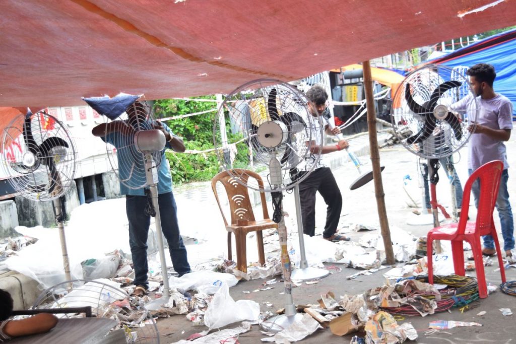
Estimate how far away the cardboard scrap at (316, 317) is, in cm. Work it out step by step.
Edge pixels: (304, 308), (328, 325)
Physical size ~ 23.6 cm
Size in the image = sqrt((328 - 304)**2 + (325 - 308)**2) = 29 px
Focal length ~ 510 px
Depth = focal length * physical size / size in the image = 510 * 23.6 / 29 = 415.0 cm
